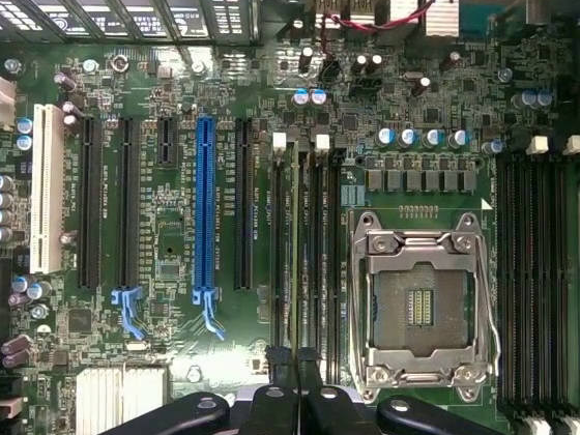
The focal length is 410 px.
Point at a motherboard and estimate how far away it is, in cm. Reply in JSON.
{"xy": [219, 206], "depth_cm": 22.0}
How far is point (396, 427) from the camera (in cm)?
8.9
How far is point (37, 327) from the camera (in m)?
0.215
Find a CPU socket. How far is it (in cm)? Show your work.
Location: (422, 315)
Opposite edges: (423, 386), (426, 230)
Apparent size = sqrt((426 - 423)^2 + (386 - 230)^2) = 156 px
True size: about 8.3 cm
Depth = focal length * true size / apparent size = 410 * 8.3 / 156 = 21.8 cm
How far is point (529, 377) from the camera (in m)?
0.218
